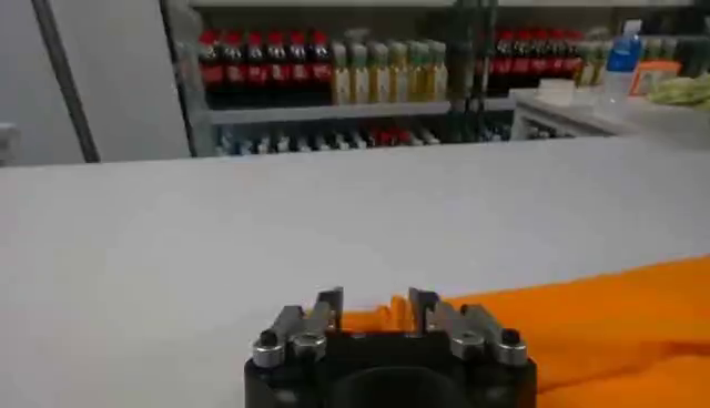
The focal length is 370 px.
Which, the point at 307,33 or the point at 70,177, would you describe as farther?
the point at 307,33

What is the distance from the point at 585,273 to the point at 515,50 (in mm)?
1286

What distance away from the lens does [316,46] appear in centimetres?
123.1

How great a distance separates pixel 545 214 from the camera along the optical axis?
1.377 ft

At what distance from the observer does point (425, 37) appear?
4.954 feet

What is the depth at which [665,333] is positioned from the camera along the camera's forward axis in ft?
0.821

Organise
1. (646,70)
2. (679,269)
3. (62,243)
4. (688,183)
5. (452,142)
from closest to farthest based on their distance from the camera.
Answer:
1. (679,269)
2. (62,243)
3. (688,183)
4. (646,70)
5. (452,142)

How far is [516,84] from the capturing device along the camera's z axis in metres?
1.414

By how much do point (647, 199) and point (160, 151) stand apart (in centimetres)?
192.3

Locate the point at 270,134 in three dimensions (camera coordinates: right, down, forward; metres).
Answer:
(-0.343, -0.295, 1.459)

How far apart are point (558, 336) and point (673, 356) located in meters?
0.072

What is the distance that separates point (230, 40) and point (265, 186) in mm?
934

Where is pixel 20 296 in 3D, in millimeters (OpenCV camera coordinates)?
(-274, 72, 297)

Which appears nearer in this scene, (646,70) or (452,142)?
(646,70)

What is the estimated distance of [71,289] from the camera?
0.304m

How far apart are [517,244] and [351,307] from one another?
0.186 meters

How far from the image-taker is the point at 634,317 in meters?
0.264

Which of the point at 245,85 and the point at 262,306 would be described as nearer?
the point at 262,306

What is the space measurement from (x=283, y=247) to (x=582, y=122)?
0.887 metres

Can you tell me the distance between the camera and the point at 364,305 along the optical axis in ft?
0.938

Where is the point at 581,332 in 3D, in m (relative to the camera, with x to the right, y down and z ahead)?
(0.153, 0.084, 0.247)

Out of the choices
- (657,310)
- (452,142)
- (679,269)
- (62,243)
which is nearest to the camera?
(657,310)

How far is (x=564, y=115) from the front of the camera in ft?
3.215
